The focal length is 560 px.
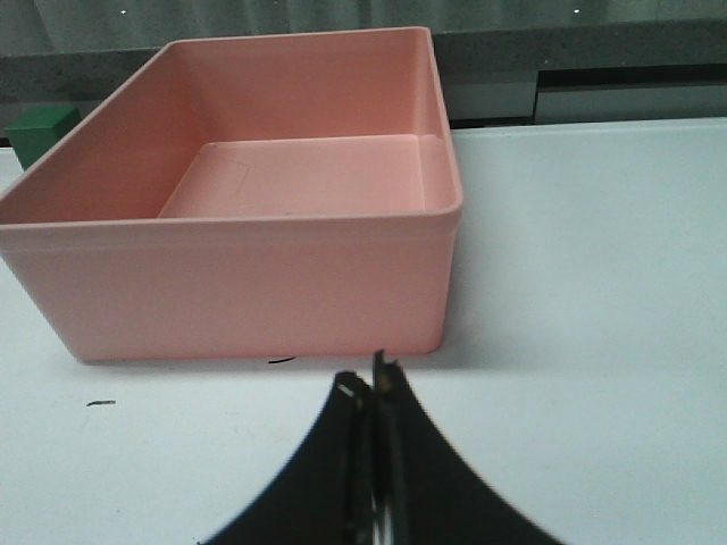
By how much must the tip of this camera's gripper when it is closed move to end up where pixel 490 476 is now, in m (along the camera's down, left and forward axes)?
(0.068, -0.057, 0.142)

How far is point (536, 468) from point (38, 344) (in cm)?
29.9

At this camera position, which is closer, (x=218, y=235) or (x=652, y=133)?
(x=218, y=235)

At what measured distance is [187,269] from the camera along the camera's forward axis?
281mm

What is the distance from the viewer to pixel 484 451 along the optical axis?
269mm

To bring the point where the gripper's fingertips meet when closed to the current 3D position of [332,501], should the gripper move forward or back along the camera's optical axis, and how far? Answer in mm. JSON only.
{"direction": "back", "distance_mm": 47}

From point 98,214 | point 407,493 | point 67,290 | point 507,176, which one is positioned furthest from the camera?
point 507,176

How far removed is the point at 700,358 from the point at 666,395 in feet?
0.124

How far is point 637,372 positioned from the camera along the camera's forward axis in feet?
0.990

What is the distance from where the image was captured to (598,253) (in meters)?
0.389

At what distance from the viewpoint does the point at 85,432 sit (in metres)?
0.295

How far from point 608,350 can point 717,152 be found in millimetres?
285

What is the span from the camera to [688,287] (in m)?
0.354

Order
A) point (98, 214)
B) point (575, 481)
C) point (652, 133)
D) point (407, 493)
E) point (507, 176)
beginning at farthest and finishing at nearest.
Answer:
point (652, 133) → point (507, 176) → point (98, 214) → point (575, 481) → point (407, 493)

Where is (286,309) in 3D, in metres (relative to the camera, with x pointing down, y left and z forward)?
(0.027, 0.039, 0.298)

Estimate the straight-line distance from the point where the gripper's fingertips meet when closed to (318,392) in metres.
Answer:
0.195

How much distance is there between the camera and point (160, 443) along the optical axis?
28.6 centimetres

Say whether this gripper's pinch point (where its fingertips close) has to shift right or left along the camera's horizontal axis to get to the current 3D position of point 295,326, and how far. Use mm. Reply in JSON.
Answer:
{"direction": "left", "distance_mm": 38}

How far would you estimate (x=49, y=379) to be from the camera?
0.327 m

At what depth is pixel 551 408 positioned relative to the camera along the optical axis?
286mm

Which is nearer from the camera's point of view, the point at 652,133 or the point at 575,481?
the point at 575,481

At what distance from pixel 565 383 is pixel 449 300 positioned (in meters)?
0.088

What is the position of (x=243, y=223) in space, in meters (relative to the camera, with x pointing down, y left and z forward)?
(-0.017, 0.054, 0.261)

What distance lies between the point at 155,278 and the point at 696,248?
35.0 centimetres

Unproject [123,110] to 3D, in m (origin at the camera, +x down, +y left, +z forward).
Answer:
(-0.110, 0.176, 0.419)

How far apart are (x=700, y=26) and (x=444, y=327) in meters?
0.379
